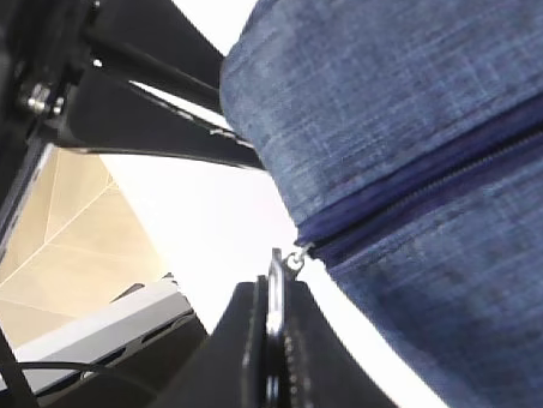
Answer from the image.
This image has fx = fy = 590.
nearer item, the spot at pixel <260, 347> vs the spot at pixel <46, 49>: The spot at pixel <260, 347>.
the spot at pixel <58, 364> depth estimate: 72.4cm.
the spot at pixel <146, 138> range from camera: 17.7cm.
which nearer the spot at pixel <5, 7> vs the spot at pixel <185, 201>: The spot at pixel <5, 7>.
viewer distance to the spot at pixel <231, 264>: 36.7cm.
